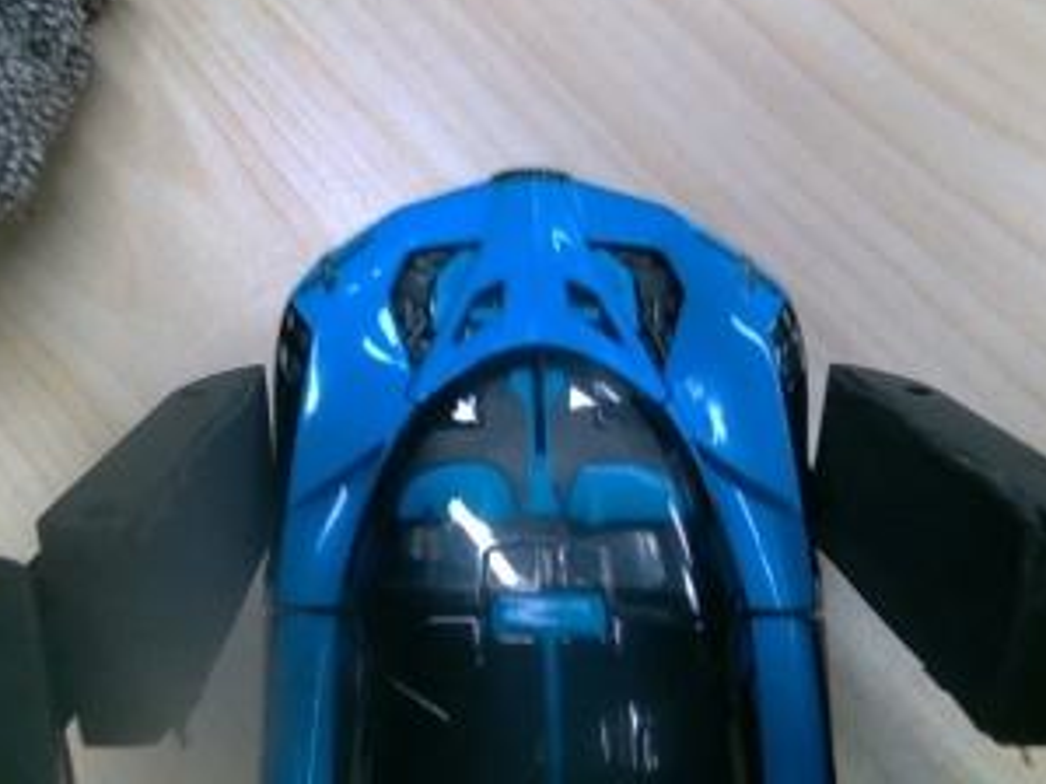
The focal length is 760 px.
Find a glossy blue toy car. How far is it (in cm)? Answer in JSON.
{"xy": [543, 565], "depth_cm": 7.3}
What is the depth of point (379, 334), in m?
0.083
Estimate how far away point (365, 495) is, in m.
0.078
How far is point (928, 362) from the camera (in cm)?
11.8
